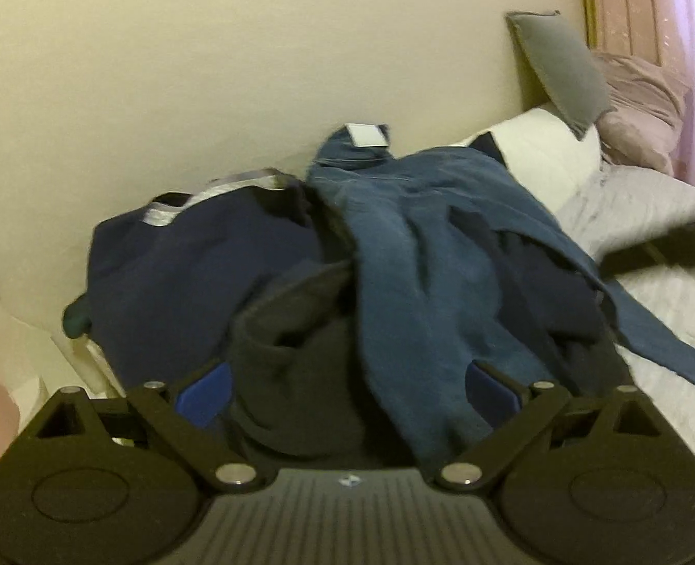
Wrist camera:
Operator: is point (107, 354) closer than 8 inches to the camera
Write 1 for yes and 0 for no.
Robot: 0
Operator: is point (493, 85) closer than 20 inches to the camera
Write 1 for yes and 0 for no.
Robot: 0
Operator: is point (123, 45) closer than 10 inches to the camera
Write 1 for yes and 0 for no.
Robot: 0
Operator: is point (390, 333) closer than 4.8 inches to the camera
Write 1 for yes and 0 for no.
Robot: 0
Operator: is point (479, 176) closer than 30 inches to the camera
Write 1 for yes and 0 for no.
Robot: 1
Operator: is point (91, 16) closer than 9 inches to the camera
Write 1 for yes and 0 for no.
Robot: 0
